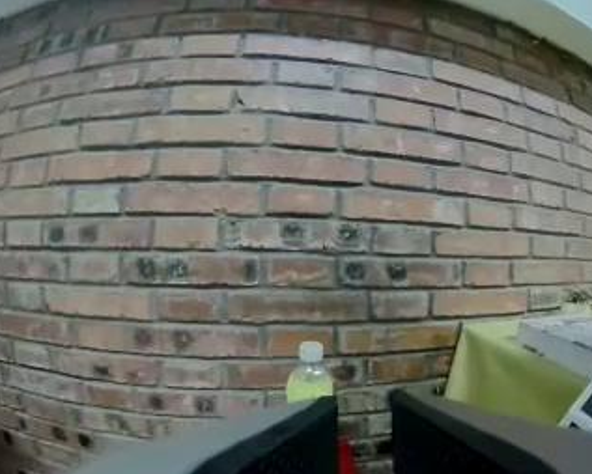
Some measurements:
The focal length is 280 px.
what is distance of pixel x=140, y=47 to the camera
48.2 cm.
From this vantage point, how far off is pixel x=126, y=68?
48.0 cm.
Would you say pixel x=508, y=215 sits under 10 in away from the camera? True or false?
False.
